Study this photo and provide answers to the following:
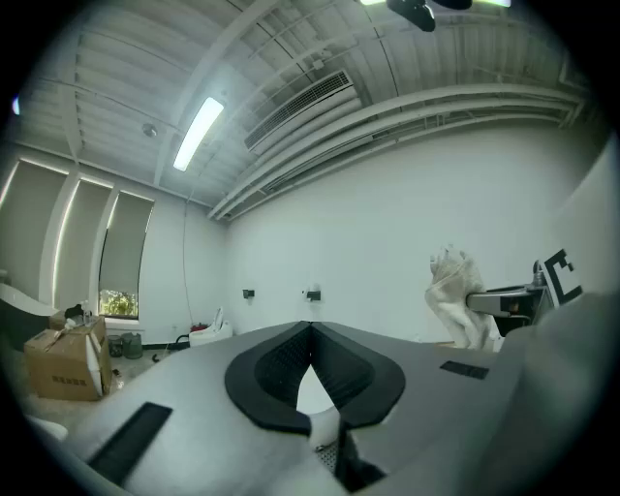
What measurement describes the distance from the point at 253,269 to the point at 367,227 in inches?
70.03

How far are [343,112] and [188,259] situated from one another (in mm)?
3240

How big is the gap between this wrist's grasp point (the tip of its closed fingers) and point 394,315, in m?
1.298

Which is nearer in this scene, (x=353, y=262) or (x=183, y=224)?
(x=353, y=262)

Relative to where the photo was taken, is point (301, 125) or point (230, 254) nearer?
point (301, 125)

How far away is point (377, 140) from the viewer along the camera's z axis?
1338mm

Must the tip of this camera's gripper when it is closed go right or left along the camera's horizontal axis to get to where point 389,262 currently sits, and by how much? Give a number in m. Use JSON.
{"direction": "right", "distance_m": 0.687}

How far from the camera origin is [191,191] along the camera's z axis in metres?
2.268

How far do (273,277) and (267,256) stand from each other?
33.9cm

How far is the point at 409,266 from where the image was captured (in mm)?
1082

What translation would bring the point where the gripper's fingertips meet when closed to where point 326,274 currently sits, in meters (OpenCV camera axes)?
(0.168, 0.228, 1.392)

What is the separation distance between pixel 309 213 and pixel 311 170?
0.613 m

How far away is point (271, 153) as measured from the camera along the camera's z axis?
1.525 meters

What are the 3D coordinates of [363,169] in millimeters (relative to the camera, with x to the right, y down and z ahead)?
(600, -880, 1469)

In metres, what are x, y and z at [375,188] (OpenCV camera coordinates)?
(0.667, -0.606, 1.364)

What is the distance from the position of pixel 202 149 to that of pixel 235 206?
4.911 ft

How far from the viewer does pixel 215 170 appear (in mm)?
1978

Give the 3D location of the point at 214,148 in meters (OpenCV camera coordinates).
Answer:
(-1.321, -1.374, 1.587)

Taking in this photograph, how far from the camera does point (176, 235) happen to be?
217.4cm

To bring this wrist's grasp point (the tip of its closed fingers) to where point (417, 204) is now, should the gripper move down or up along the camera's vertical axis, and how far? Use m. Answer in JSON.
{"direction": "up", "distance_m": 0.437}

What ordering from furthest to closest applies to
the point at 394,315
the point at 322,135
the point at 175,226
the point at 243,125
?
the point at 175,226 → the point at 243,125 → the point at 322,135 → the point at 394,315

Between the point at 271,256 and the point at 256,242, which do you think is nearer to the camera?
the point at 271,256

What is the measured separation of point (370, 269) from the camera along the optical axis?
4.154 ft

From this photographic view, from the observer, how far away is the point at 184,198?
2349 millimetres

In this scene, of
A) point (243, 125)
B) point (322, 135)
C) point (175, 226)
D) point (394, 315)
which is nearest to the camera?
point (394, 315)

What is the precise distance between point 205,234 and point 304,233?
2.267 m

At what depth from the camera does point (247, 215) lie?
2.654 m
